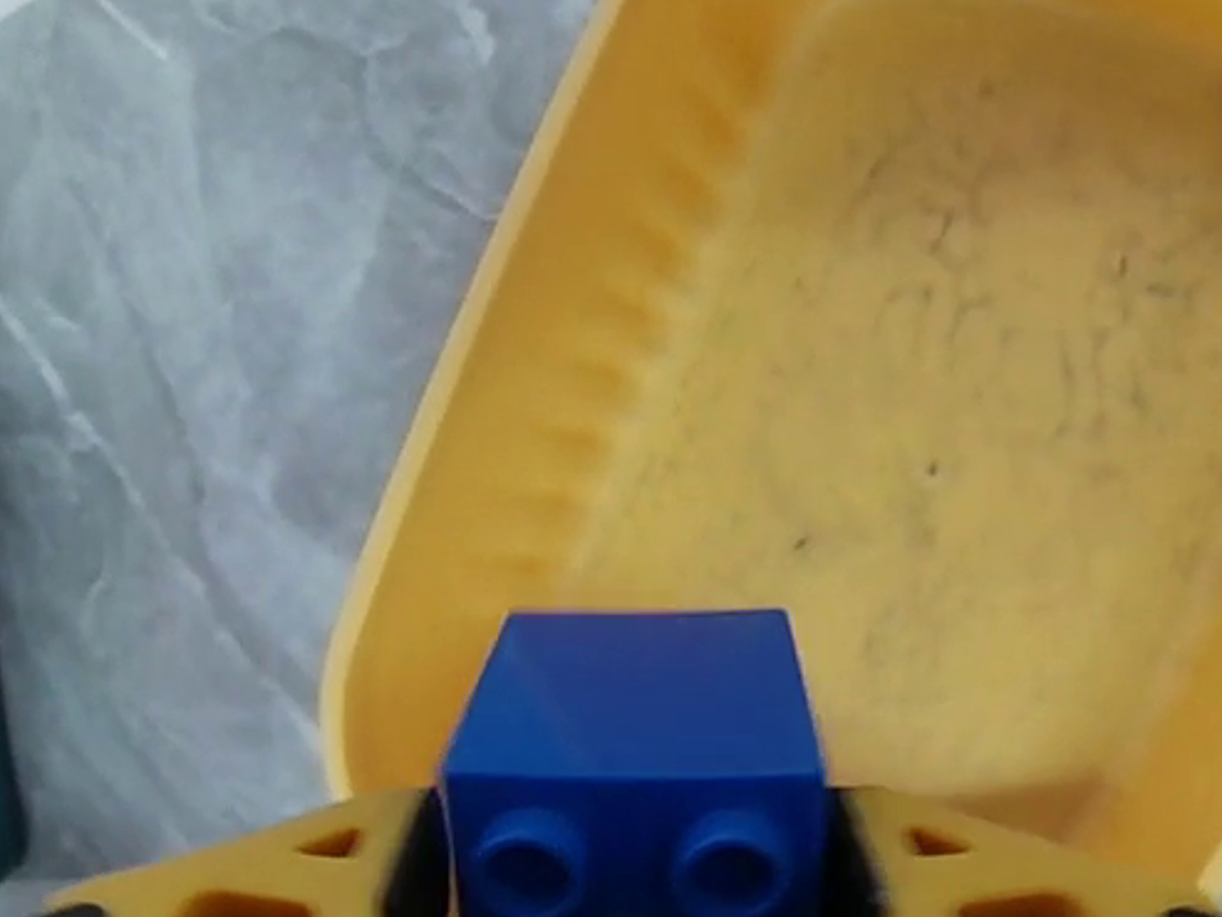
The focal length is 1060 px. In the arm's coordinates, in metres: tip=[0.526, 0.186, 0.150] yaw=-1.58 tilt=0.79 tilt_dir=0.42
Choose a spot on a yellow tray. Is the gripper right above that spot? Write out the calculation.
Yellow tray: pixel (474, 494)
Going straight down, the gripper lands at: (645, 835)
Gap right in the picture ≈ -0.071 m
Gap up in the picture ≈ 0.039 m
Picture right, in the arm's axes = (cos(yaw), sin(yaw)) = (cos(-1.58), sin(-1.58)) = (-0.009, -1.000)
Picture up, in the arm's axes = (-sin(yaw), cos(yaw)) = (1.000, -0.009)
Move = gap right × picture right + gap up × picture up = -0.071 × (-0.009, -1.000) + 0.039 × (1.000, -0.009) = (0.040, 0.071) m
New position = tip + move = (0.526, 0.186) + (0.040, 0.071) = (0.566, 0.257) m
Distance to move = √(0.040² + 0.071²) = 0.081 m
Lined up (within 0.02 m)? 0.081 ≥ 0.02, so no
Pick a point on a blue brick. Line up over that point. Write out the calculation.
Blue brick: pixel (635, 744)
Going straight down, the gripper lands at: (645, 835)
Gap right in the picture ≈ 0.003 m
Gap up in the picture ≈ 0.011 m
Picture right, in the arm's axes = (cos(yaw), sin(yaw)) = (cos(-1.58), sin(-1.58)) = (-0.009, -1.000)
Picture up, in the arm's axes = (-sin(yaw), cos(yaw)) = (1.000, -0.009)
Move = gap right × picture right + gap up × picture up = 0.003 × (-0.009, -1.000) + 0.011 × (1.000, -0.009) = (0.011, -0.003) m
New position = tip + move = (0.526, 0.186) + (0.011, -0.003) = (0.537, 0.183) m
Distance to move = √(0.011² + (-0.003)²) = 0.011 m
Already lined up (within 0.02 m)? 0.011 < 0.02, so yes
